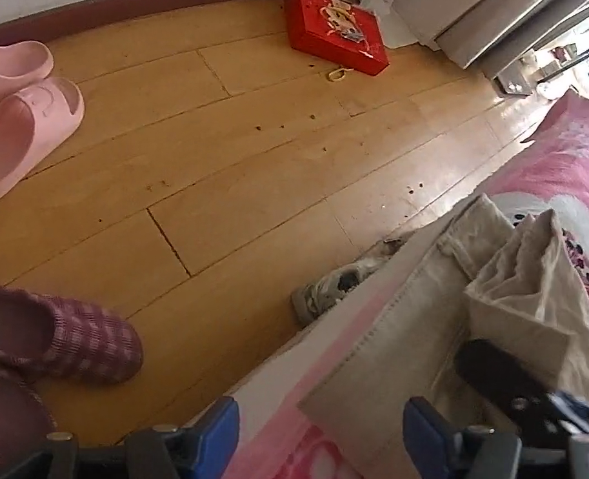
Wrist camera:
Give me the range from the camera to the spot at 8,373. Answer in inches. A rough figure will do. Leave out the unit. 19
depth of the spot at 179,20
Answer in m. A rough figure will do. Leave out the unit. 0.89
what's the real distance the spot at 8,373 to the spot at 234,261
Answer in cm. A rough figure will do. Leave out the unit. 38
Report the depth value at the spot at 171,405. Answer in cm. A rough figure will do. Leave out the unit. 61
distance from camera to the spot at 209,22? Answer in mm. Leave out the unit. 932
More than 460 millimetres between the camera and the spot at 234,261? yes
